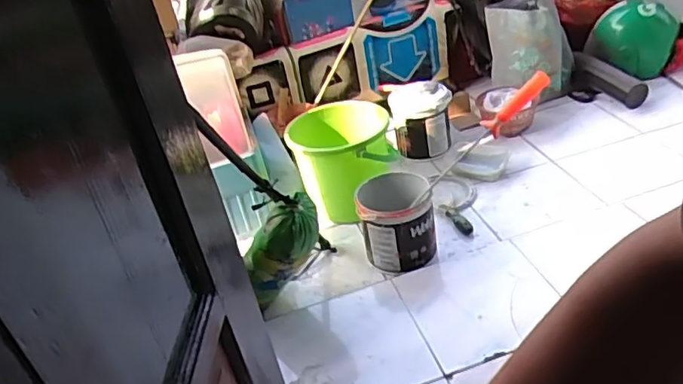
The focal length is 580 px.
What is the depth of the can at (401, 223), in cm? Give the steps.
Edges: (398, 172), (398, 273)
Physical size ≈ 23.4 cm
Size in the image = 273 - 172 = 101 px
Depth = focal length · physical size / size in the image = 580 · 23.4 / 101 = 134.4 cm
